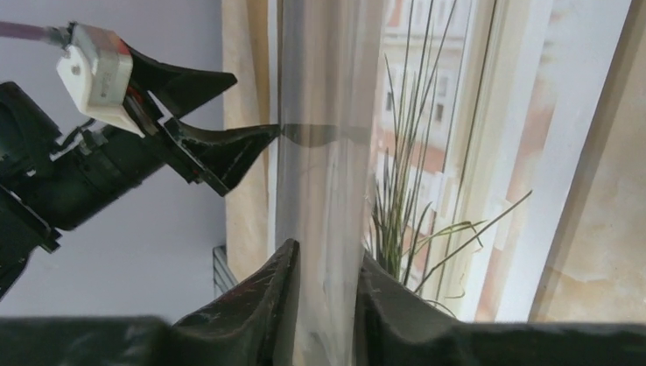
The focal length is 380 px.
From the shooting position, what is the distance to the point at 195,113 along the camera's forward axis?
21.60 inches

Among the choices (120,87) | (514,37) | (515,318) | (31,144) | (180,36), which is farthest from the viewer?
(180,36)

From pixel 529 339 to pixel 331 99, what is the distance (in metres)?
0.276

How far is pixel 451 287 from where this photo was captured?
9.03 inches

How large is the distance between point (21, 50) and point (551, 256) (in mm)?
547

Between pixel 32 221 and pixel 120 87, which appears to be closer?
pixel 120 87

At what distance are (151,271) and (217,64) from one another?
35.7 cm

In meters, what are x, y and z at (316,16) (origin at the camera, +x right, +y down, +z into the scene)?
(-0.005, -0.129, 0.295)

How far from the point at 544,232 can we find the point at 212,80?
0.341 metres

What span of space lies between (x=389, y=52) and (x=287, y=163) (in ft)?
0.572

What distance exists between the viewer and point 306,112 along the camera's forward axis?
334 millimetres

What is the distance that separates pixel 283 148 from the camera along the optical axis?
388 mm

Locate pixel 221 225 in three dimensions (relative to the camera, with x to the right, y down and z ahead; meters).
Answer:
(-0.178, 0.075, 0.673)

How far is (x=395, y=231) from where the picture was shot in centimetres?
26.3

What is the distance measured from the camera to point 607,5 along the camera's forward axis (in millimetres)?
143

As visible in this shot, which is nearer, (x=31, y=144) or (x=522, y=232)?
(x=522, y=232)

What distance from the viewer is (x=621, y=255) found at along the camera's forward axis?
5.94 inches

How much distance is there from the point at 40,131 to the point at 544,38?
34.2 centimetres

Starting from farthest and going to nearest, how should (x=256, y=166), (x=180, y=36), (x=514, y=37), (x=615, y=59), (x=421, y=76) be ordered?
(x=180, y=36) → (x=256, y=166) → (x=421, y=76) → (x=514, y=37) → (x=615, y=59)

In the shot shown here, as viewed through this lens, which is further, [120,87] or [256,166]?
[256,166]

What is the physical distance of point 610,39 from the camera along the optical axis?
0.144m

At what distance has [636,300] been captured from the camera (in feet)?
0.488

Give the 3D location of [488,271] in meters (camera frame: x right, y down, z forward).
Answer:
(0.092, 0.049, 0.206)
